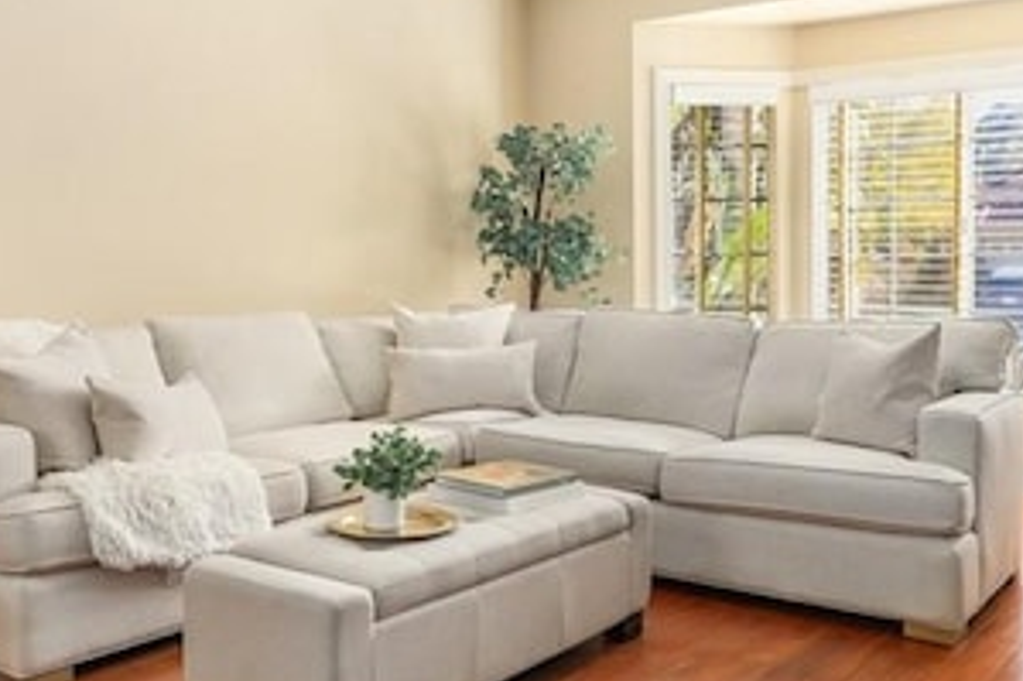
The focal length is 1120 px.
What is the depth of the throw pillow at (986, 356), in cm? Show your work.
Edge pixels: (940, 356), (1022, 356)
True size ~ 30.0 cm
Size in pixels = 1022 - 940 = 82 px
Distance = focal length * true size / size in pixels = 1120 * 30.0 / 82 = 409.8 cm
